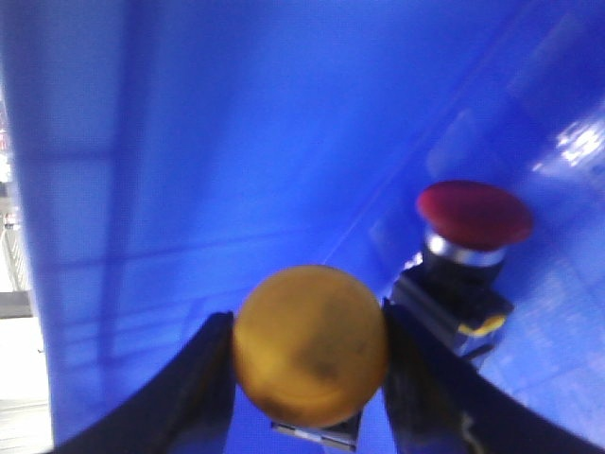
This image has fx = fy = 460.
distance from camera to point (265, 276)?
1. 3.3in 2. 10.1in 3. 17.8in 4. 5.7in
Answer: 2.
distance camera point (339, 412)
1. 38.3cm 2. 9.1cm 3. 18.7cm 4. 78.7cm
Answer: 2.
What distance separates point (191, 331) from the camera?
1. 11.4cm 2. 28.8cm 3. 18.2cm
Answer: 2.
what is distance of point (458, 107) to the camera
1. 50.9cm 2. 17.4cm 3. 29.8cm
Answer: 2.
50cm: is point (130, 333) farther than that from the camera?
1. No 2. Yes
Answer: 1.
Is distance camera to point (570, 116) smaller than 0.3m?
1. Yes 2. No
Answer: 1.
